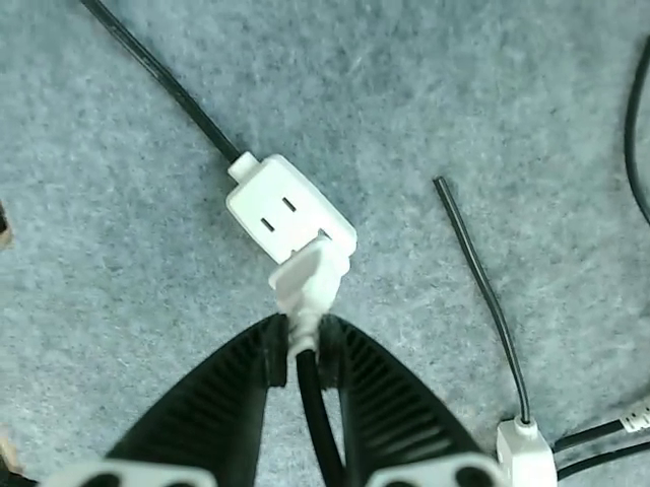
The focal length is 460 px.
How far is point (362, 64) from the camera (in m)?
0.173
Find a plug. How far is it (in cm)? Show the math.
Position in the image: (278, 207)
Endpoints: (257, 243), (314, 186)
Apparent size = sqrt((314 - 257)**2 + (243 - 186)**2) = 81 px
Physical size ~ 3.1 cm
Distance from the camera = focal length * physical size / apparent size = 460 * 3.1 / 81 = 17.6 cm
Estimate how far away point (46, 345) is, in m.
0.208
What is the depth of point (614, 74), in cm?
17.8
